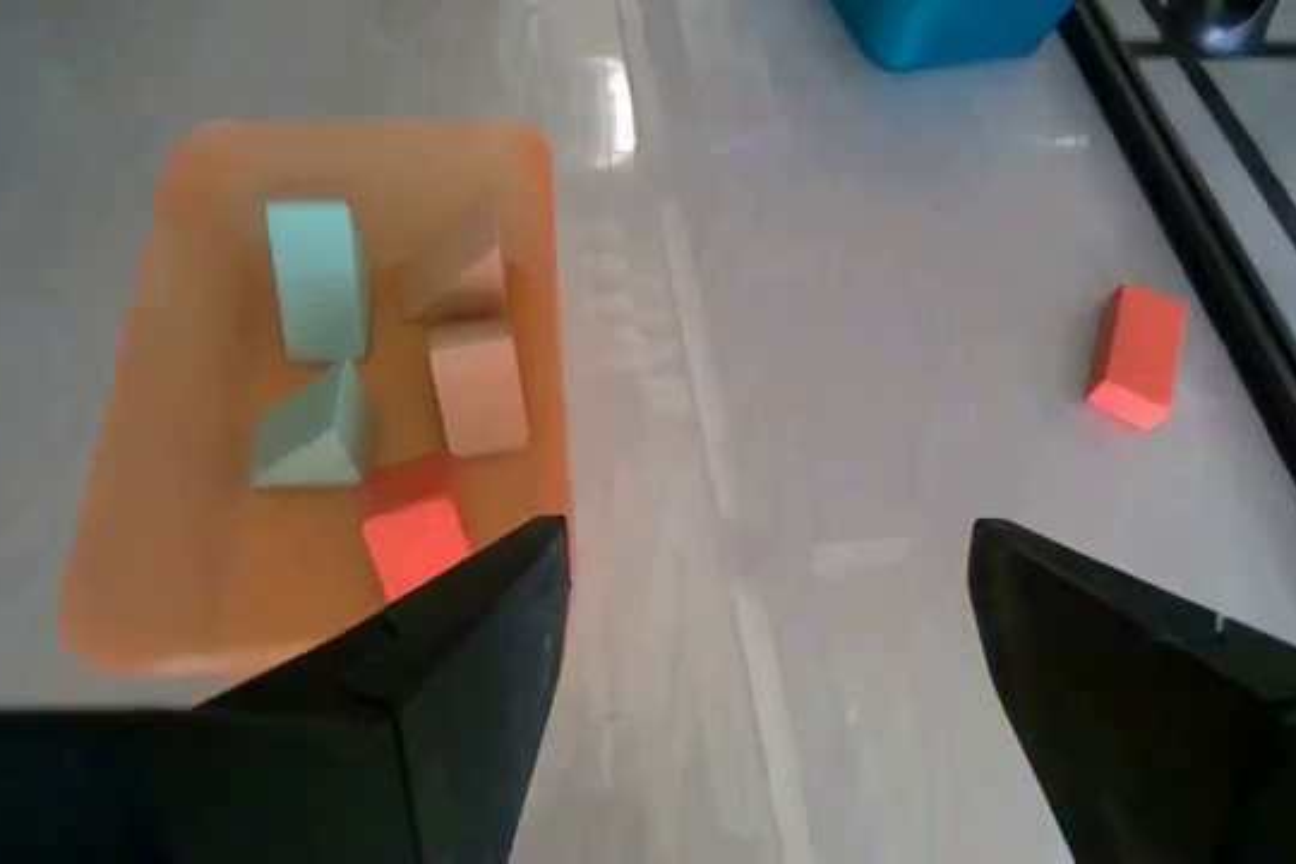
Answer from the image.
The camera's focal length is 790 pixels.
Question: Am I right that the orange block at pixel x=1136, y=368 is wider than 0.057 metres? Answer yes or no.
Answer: No

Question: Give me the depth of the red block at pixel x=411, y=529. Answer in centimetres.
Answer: 24.9 centimetres

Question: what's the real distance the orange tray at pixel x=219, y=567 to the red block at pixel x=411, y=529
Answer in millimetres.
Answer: 72 millimetres

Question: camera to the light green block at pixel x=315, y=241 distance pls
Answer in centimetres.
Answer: 28.7 centimetres

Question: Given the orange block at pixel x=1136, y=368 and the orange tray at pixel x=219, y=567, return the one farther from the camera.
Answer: The orange block

